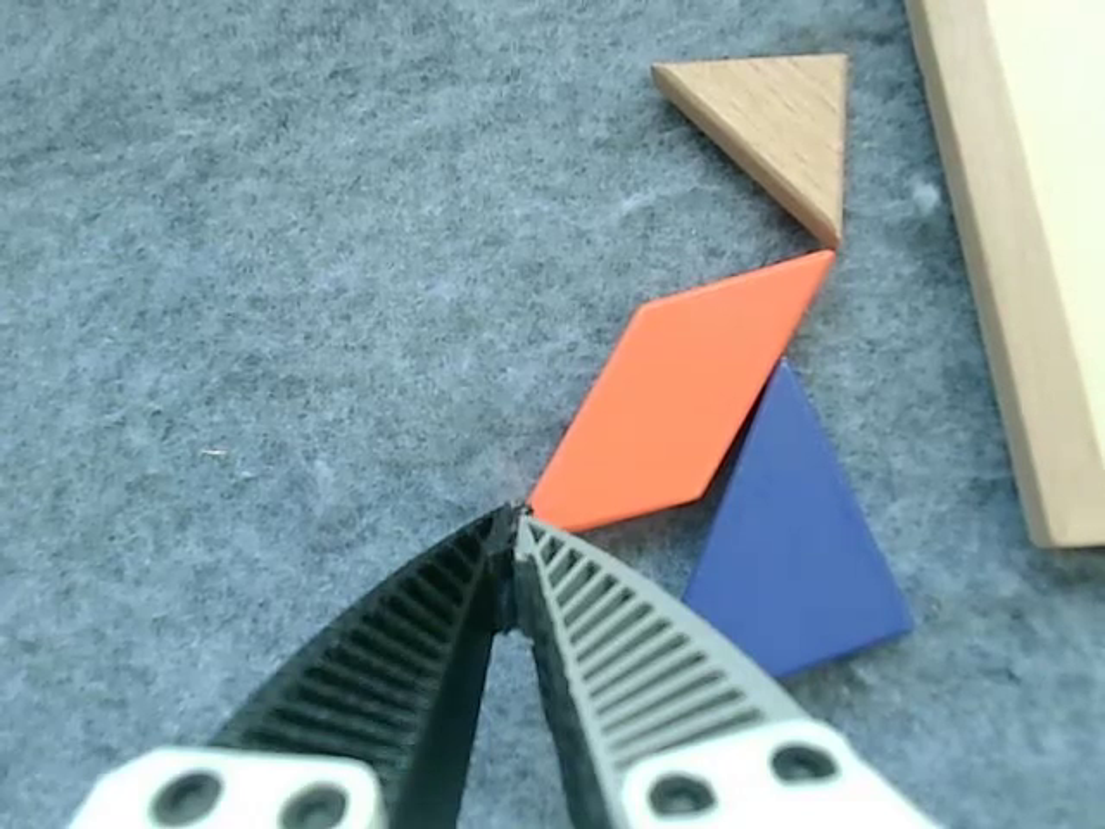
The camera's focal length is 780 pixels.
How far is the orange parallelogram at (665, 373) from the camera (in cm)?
13.1
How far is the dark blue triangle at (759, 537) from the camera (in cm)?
12.4
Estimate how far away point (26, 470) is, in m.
0.167
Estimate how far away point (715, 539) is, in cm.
12.8
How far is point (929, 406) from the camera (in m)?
0.133
